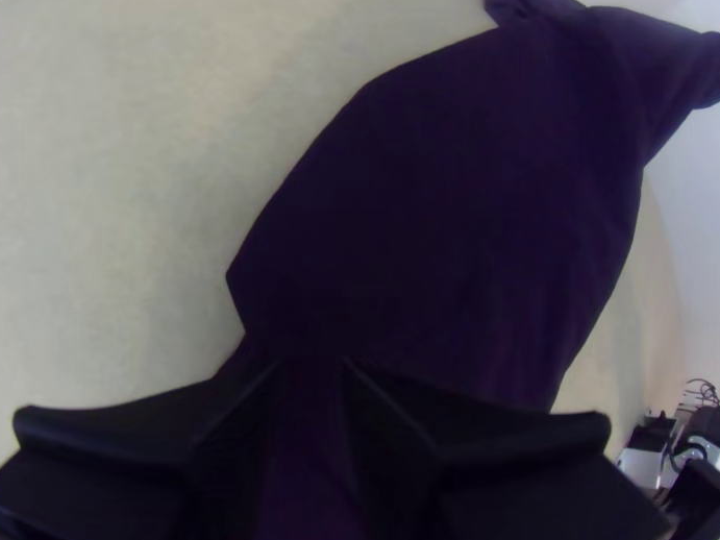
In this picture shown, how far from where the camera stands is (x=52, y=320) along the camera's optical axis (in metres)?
0.13

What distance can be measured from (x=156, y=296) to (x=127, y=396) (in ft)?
0.17

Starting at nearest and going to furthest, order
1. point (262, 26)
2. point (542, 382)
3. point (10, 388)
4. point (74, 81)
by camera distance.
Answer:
point (10, 388) < point (74, 81) < point (262, 26) < point (542, 382)

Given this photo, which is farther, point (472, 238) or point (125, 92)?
point (472, 238)

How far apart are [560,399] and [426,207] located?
0.630ft

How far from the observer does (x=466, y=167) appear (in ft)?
0.72

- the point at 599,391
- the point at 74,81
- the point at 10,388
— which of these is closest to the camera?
the point at 10,388

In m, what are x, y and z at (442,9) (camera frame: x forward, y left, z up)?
(0.271, -0.088, 0.245)

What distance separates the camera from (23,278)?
121 mm

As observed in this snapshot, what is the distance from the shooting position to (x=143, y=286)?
148 millimetres

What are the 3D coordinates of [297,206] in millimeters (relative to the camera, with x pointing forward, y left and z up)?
(183, 32, 33)

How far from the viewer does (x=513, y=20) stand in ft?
0.97

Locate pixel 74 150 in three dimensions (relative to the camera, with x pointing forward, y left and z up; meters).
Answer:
(0.140, 0.150, 0.067)

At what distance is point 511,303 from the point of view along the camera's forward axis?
227 millimetres

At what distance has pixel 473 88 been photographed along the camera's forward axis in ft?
0.76

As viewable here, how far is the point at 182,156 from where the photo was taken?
165mm

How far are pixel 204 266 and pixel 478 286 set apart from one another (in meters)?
0.16

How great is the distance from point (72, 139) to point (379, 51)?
21.1 cm

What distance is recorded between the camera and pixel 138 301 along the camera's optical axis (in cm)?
14.6

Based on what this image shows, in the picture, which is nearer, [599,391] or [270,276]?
[270,276]

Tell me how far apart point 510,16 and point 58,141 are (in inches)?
16.73

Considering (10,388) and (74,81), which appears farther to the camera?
(74,81)

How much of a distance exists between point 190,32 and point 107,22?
0.211 ft
